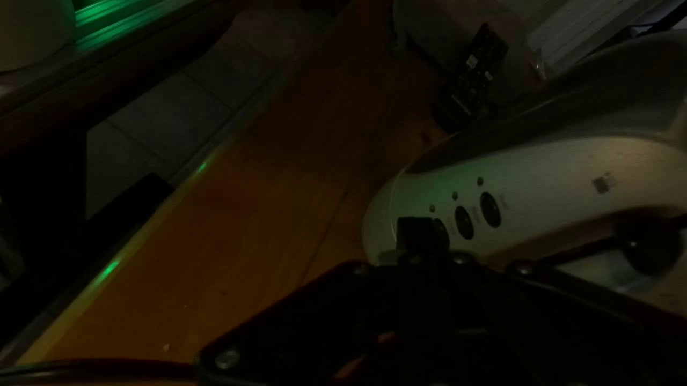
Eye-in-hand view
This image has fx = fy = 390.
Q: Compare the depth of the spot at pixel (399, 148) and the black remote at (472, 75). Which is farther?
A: Farther: the black remote at (472, 75)
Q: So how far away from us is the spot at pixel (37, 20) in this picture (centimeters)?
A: 28.7 centimeters or so.
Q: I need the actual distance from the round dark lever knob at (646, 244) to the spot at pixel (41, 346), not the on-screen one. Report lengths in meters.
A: It comes to 0.236 meters.
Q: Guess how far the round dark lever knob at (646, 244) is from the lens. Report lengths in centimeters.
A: That's 13.8 centimeters.
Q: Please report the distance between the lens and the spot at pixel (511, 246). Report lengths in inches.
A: Roughly 7.0 inches from the viewpoint.
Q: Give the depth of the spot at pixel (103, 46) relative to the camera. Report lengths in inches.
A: The spot at pixel (103, 46) sits about 13.2 inches away.
